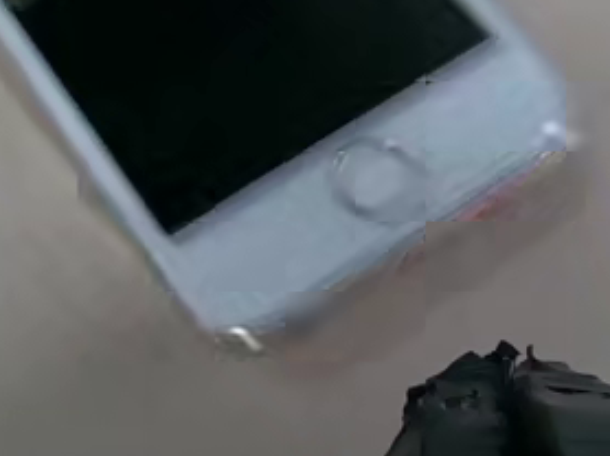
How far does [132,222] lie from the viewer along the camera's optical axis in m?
0.116

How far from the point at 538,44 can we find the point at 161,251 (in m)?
0.060

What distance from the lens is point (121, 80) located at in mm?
123

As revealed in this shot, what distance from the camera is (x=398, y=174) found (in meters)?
0.115

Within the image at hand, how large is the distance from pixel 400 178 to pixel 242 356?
0.031m

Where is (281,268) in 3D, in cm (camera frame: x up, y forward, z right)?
(-0.5, 11.2, -0.3)

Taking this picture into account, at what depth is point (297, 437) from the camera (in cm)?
10.6

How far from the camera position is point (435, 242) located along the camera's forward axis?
113mm

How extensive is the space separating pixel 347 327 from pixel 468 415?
32mm

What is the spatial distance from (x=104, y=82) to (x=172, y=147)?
0.014 meters

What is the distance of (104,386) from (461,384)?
4.5cm

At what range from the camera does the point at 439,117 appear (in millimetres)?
117

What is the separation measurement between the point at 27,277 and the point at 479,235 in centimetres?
5.9

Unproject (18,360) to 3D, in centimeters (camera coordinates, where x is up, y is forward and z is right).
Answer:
(-1.7, 11.5, -3.6)

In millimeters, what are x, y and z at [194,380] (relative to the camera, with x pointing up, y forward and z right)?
(-19, 110, -14)

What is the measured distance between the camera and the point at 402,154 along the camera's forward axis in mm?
115

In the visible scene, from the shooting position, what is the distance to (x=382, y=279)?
112 mm

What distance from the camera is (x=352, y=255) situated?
0.369 feet
